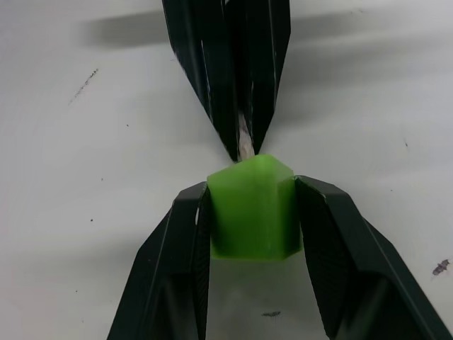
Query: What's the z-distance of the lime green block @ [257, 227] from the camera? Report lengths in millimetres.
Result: 78 millimetres
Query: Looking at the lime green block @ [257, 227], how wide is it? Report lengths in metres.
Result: 0.026 metres
